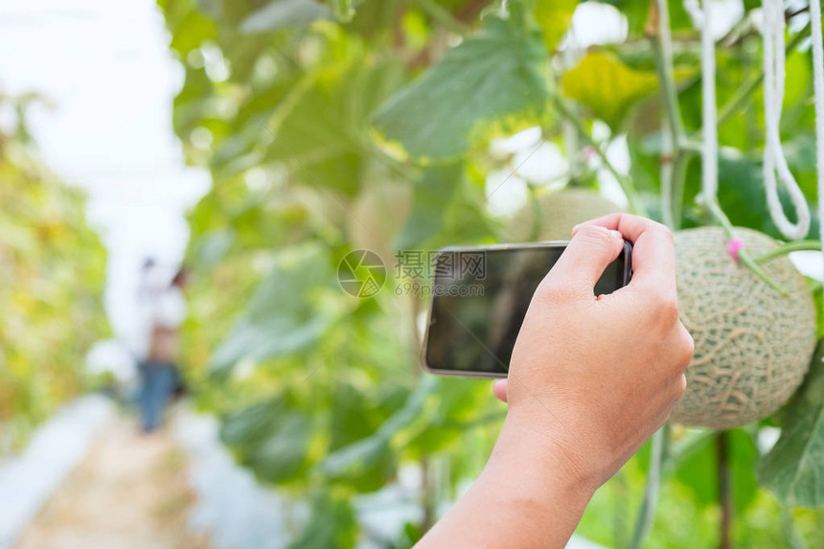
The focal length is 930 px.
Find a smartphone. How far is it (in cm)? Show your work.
Position in the image: (492, 303)
Endpoints: (424, 343), (628, 243)
Span in pixels = √((628 - 424)² + (343 - 243)²) = 227 px
Actual span ≈ 15.1 cm
Distance from the camera = focal length · actual span / span in pixels = 930 · 15.1 / 227 = 61.9 cm
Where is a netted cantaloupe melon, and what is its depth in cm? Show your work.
Position in the image: (740, 331)
Endpoints: (736, 229), (745, 423)
Span in pixels = √((745 - 736)² + (423 - 229)²) = 194 px
Actual span ≈ 12.0 cm
Distance from the camera = focal length · actual span / span in pixels = 930 · 12.0 / 194 = 57.5 cm
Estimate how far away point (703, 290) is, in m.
0.581
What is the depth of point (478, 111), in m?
0.691
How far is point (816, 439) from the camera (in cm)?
58.5
